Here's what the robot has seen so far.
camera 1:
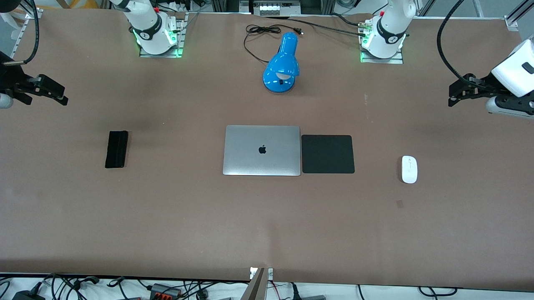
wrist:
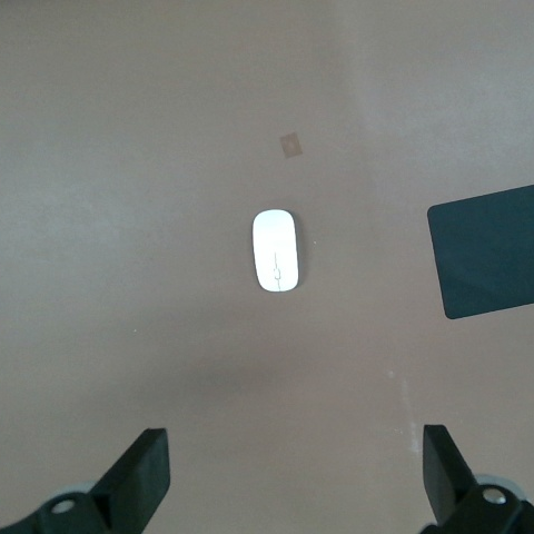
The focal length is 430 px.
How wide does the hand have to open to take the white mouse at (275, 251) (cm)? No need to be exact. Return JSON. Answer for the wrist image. {"estimate_cm": 6}
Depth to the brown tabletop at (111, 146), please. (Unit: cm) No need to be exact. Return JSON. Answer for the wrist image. {"estimate_cm": 59}
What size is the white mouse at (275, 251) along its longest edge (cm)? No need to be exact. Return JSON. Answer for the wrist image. {"estimate_cm": 11}
